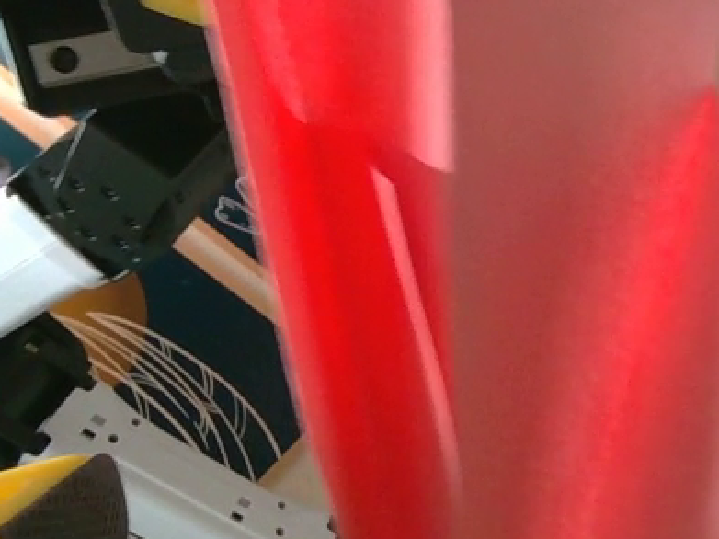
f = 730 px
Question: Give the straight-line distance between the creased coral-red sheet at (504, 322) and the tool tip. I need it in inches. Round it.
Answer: My estimate: 1 inch.

